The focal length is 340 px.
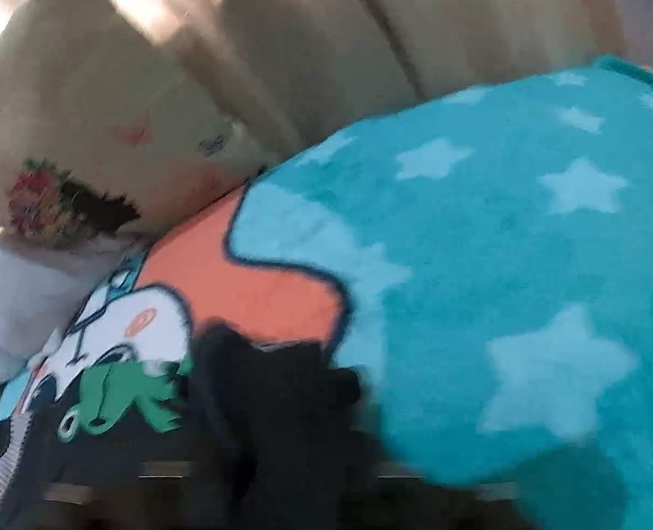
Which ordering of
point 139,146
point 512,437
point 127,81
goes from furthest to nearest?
1. point 139,146
2. point 127,81
3. point 512,437

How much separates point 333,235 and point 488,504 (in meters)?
0.178

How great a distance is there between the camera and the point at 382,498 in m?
0.066

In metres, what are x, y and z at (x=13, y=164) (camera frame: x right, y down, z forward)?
(-0.278, -0.111, 0.196)

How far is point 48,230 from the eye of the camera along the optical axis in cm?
27.4

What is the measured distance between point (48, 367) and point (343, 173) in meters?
0.419

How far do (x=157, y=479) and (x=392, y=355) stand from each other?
105mm

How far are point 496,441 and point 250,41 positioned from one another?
0.341 metres

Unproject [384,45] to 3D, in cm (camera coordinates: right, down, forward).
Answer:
(6.4, -21.9, 27.6)

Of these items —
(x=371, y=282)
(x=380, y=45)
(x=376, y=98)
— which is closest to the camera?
(x=371, y=282)

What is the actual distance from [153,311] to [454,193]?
243 mm

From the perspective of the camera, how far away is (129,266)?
338 millimetres

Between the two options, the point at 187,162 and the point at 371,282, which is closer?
the point at 371,282

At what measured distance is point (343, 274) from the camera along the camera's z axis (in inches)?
7.41

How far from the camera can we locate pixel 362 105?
0.321 metres

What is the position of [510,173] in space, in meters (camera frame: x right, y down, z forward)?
(0.119, -0.062, 0.186)

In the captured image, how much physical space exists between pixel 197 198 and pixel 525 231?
29.5cm

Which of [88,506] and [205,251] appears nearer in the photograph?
[88,506]

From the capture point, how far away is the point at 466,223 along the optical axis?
17.4 cm

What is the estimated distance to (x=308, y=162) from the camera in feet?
0.969

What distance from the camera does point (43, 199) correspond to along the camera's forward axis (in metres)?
0.238

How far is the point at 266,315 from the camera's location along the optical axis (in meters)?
0.192

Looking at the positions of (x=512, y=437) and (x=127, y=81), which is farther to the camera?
(x=127, y=81)
